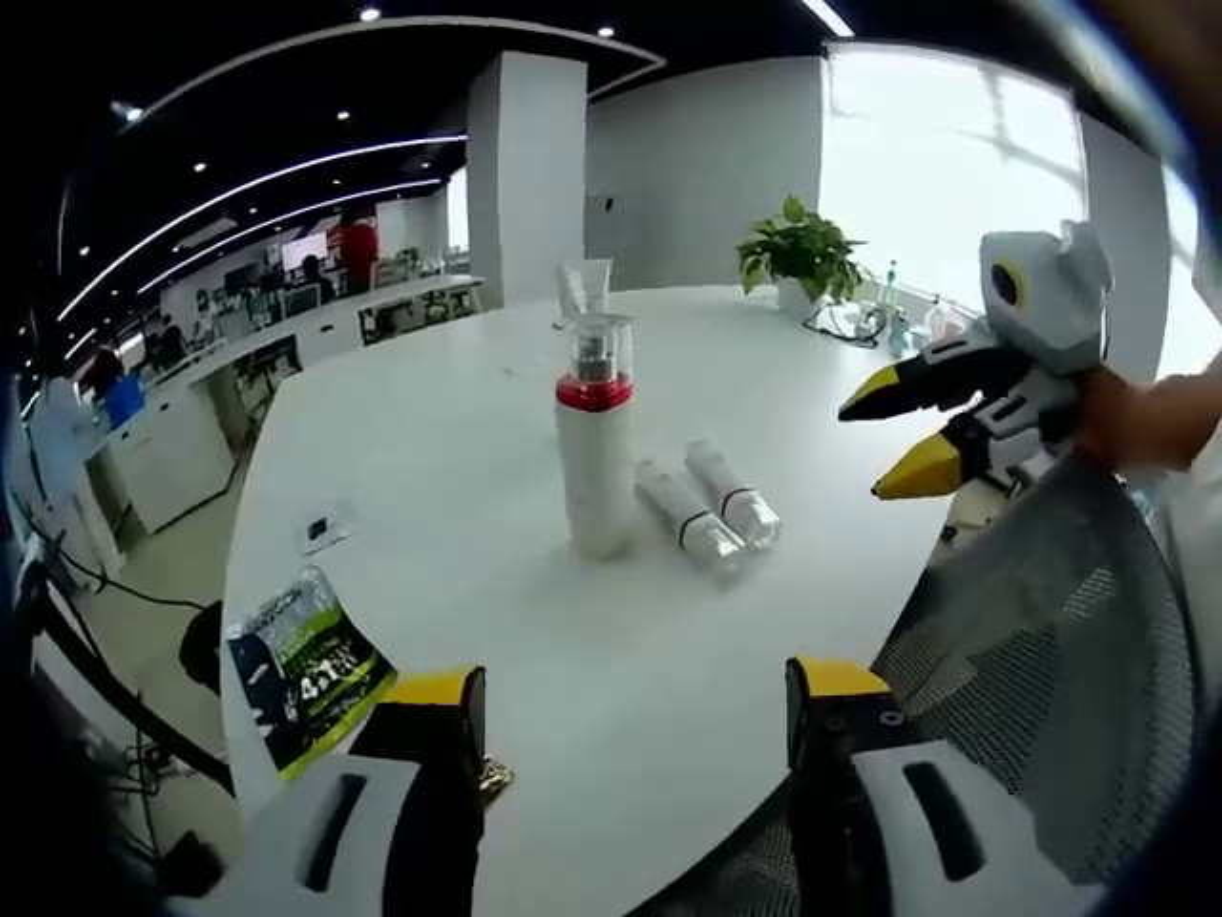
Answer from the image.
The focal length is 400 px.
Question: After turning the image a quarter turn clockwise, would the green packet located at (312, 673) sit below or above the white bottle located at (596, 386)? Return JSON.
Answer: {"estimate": "above"}

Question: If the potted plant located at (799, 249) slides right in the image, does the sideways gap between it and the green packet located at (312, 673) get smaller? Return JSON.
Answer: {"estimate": "no"}

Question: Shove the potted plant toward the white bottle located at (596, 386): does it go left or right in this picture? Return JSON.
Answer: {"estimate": "left"}

